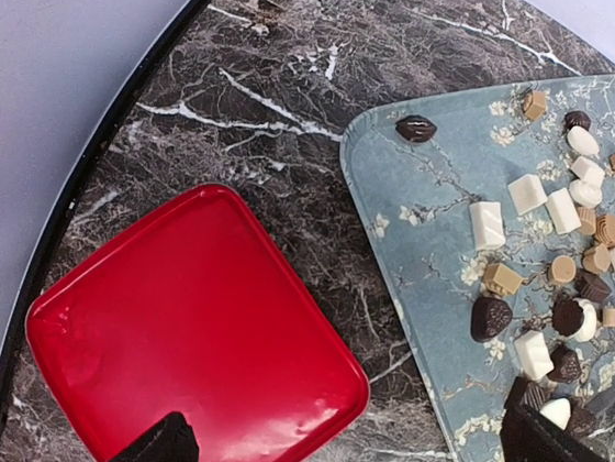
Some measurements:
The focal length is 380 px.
The left-right offset of the dark heart-shaped chocolate at [565, 359] with respect to the end effector is 0.17 m right.
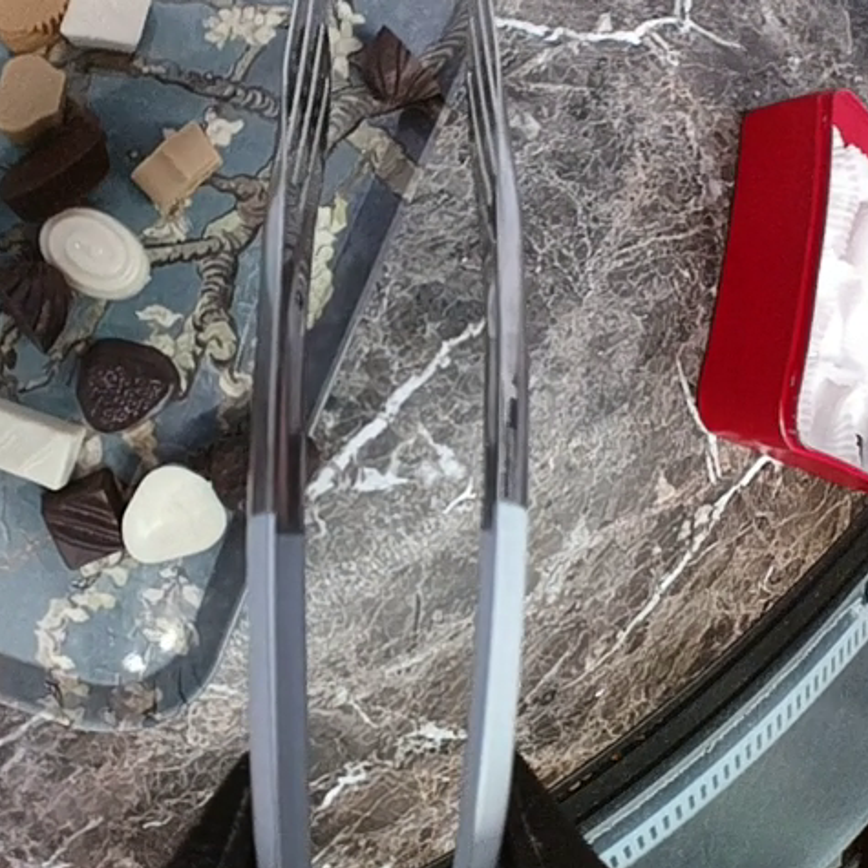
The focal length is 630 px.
The left-right offset of the dark heart-shaped chocolate at [127, 382] with respect to the end effector is 0.07 m left.
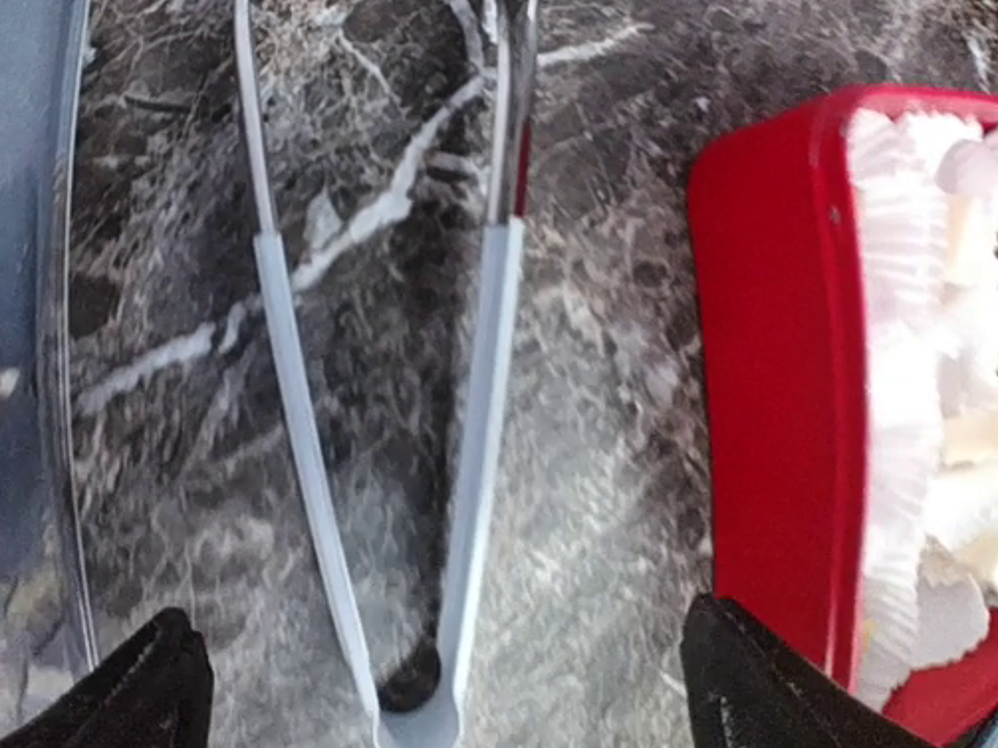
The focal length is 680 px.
The left-right offset of the red box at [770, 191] with respect to the end effector is 0.07 m right.
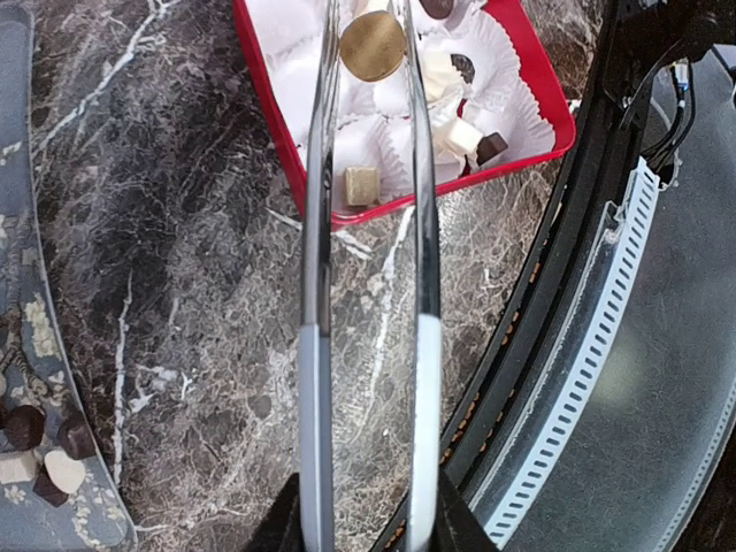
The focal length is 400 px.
The left-right offset of the red box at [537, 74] with respect to the end effector is 0.12 m right.
